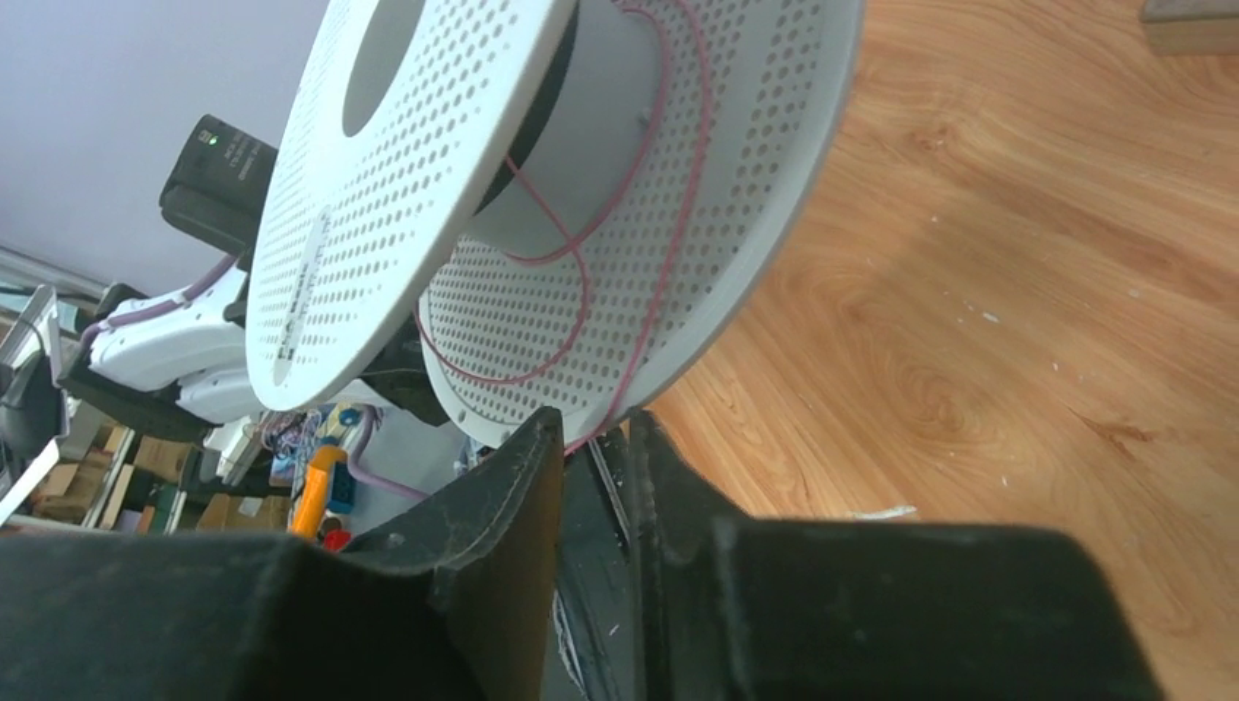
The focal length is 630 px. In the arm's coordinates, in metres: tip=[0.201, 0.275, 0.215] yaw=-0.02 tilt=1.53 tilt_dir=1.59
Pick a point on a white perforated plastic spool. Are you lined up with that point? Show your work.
White perforated plastic spool: at (780, 43)
Spot straight below the gripper: (945, 589)
Error right in the image ≈ 0.074 m, after correcting for the viewing angle (in raw pixels, the point is left of the landing spot)
Error up in the image ≈ 0.056 m
Image right, in the arm's axes = (cos(yaw), sin(yaw)) = (cos(-0.02), sin(-0.02)) = (1.000, -0.020)
Image up, in the arm's axes = (-sin(yaw), cos(yaw)) = (0.020, 1.000)
Move = error right * image right + error up * image up = 0.074 * (1.000, -0.020) + 0.056 * (0.020, 1.000) = (0.075, 0.055) m
Target = tip + move = (0.201, 0.275) + (0.075, 0.055) = (0.276, 0.330) m
Length of the move = sqrt(0.075^2 + 0.055^2) = 0.093 m
Lined up (within 0.02 m)? 0.093 >= 0.02, so no
